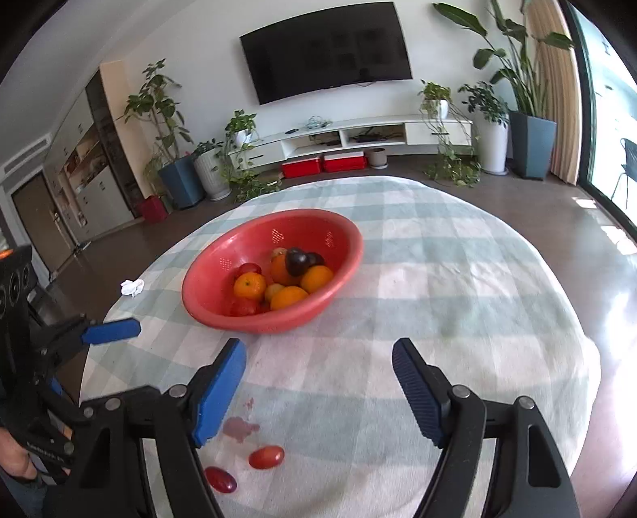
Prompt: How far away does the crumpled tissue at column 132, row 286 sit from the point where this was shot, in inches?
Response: 13.8 in

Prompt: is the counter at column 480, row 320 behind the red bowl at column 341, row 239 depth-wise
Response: no

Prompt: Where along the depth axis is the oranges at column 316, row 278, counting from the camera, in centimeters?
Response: 24.5 cm

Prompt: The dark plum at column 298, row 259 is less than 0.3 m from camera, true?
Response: yes

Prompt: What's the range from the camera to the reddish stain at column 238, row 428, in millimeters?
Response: 162 mm

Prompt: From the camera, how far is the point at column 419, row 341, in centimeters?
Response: 19.4 cm

